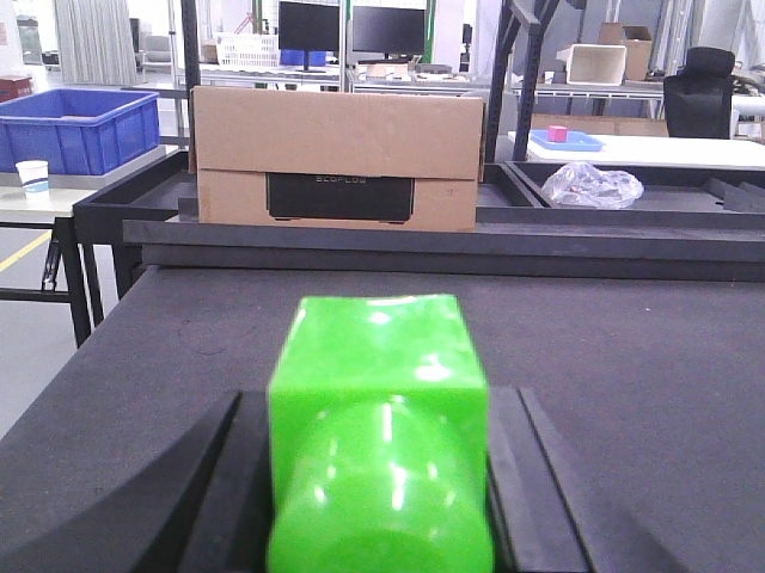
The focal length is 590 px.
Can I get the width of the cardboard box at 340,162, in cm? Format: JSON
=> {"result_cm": 21.2}
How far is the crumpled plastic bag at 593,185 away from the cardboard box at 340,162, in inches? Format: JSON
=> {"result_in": 39.3}
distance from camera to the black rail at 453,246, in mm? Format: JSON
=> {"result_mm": 970}
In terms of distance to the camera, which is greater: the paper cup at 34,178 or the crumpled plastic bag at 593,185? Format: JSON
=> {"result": "crumpled plastic bag"}
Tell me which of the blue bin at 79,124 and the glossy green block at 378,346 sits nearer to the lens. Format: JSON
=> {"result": "glossy green block"}
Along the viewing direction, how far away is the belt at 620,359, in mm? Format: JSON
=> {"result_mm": 765}
